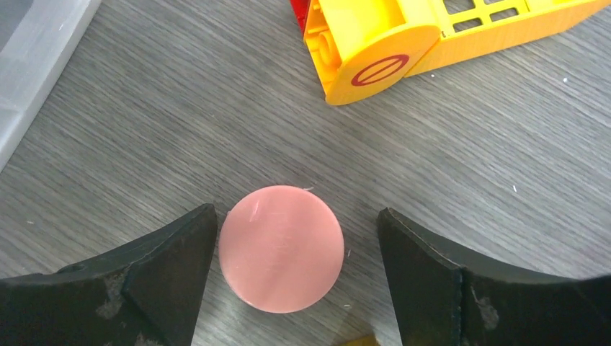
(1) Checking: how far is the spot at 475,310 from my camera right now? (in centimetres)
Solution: 6.6 cm
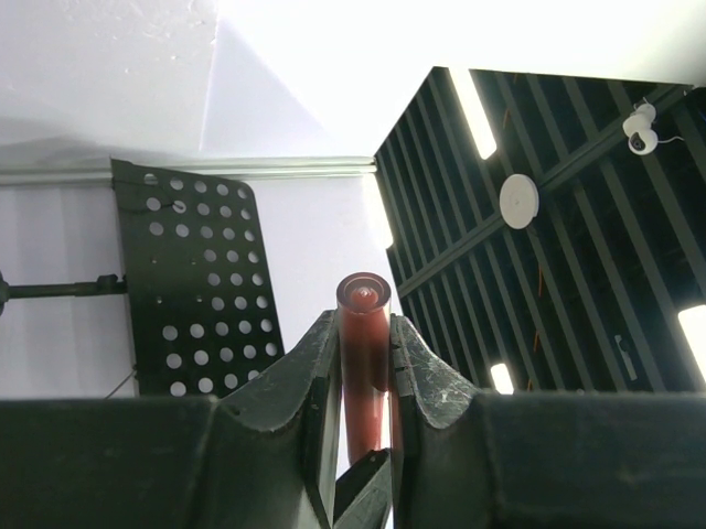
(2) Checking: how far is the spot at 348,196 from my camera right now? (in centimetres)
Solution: 101.7 cm
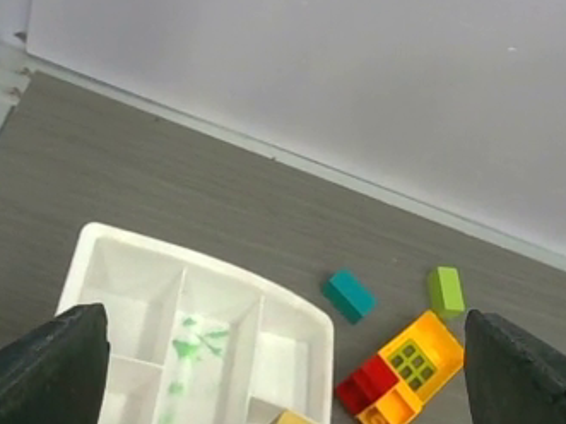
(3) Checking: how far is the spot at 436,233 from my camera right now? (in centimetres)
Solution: 85.8 cm
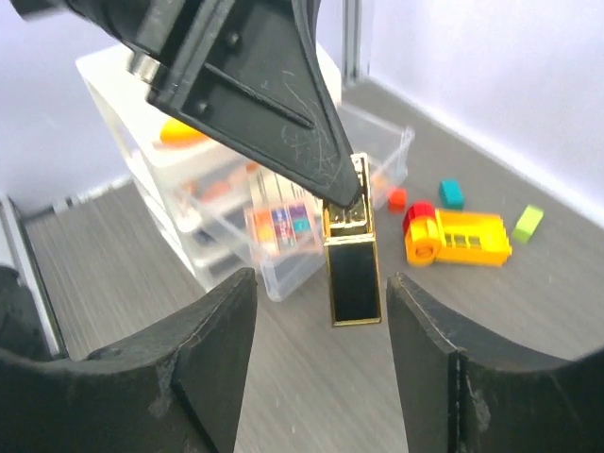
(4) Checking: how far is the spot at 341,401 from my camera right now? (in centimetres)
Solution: 44.9 cm
